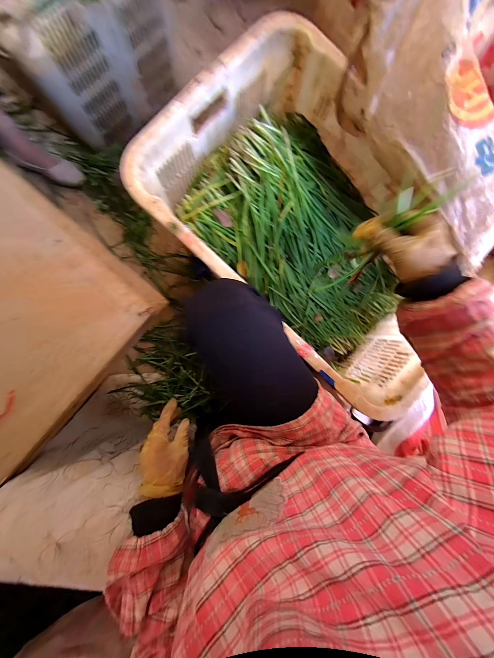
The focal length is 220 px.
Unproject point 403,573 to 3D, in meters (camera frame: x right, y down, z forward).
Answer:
(0.103, 0.161, 0.144)

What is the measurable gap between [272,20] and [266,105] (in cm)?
13.3

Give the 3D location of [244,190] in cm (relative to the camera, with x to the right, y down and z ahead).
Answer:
(-0.6, -29.6, 46.5)

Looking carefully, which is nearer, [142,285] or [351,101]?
[142,285]

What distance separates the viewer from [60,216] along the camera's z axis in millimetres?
354

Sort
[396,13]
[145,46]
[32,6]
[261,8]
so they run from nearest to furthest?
[396,13] < [32,6] < [145,46] < [261,8]

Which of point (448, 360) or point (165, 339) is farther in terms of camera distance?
point (165, 339)

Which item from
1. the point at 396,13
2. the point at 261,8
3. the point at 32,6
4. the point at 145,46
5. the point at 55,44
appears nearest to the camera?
the point at 396,13

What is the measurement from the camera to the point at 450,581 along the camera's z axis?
0.438 ft

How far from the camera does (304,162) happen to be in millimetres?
491

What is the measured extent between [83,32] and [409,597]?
98.5 centimetres

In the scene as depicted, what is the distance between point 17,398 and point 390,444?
786 mm

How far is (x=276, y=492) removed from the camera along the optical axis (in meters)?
0.256

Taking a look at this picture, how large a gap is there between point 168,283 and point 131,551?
0.641 m

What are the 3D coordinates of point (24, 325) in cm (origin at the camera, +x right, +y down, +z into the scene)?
(-32.9, -0.5, 32.3)

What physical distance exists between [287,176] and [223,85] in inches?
7.78

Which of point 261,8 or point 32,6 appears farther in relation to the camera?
point 261,8

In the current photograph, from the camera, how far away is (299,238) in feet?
1.742

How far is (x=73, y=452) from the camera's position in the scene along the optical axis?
0.430 metres

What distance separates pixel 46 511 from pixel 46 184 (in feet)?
2.944

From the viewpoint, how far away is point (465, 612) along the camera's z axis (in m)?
0.121

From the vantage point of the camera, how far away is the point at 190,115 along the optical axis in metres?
0.405

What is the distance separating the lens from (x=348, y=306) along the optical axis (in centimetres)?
62.8
